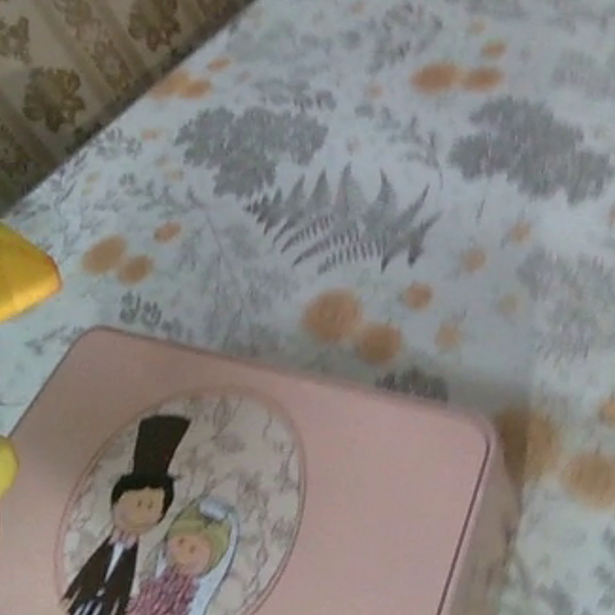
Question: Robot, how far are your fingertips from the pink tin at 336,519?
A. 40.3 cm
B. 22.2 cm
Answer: B

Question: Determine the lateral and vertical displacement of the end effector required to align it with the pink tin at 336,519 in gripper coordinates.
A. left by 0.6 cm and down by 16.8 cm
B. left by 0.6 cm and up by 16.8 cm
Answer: A

